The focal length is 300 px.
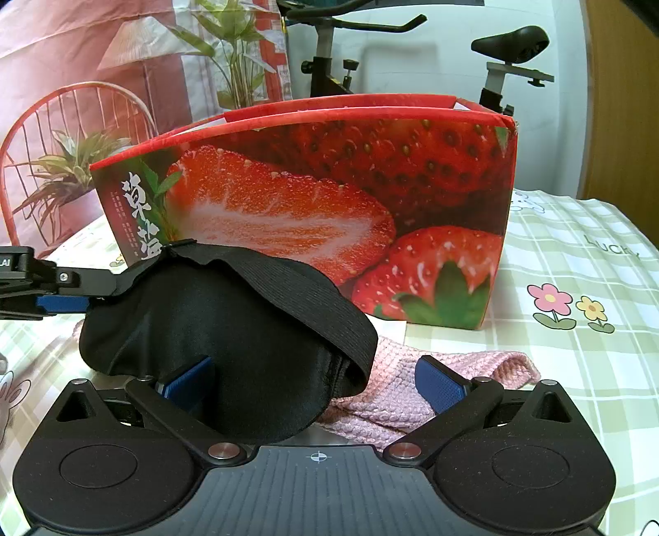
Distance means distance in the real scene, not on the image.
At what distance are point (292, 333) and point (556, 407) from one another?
99mm

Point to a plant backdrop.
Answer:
(124,83)

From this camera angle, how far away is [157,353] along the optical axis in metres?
0.135

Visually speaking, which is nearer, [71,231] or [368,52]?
[71,231]

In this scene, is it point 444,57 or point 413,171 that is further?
point 444,57

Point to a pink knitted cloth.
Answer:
(412, 392)

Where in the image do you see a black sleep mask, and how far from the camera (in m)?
[231, 338], 0.125 m

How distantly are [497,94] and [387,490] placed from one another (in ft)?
3.146

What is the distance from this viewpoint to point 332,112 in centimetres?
12.7

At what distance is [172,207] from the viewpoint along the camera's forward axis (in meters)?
0.192

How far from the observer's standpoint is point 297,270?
0.129 metres

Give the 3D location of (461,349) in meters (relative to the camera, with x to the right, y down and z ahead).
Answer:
(0.087, 0.036, 0.167)

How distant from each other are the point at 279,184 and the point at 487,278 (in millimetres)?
125

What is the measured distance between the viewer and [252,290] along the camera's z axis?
0.420ft

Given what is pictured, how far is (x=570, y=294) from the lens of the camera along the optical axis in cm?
18.3

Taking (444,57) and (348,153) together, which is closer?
(348,153)

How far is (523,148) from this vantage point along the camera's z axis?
86.8 cm

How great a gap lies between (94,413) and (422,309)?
0.566 feet

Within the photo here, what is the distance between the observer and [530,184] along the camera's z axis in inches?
36.39

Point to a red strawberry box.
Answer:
(330, 198)

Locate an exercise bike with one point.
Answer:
(326, 62)

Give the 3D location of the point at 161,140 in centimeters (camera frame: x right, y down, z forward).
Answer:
(-9.8, -9.4, 16.2)
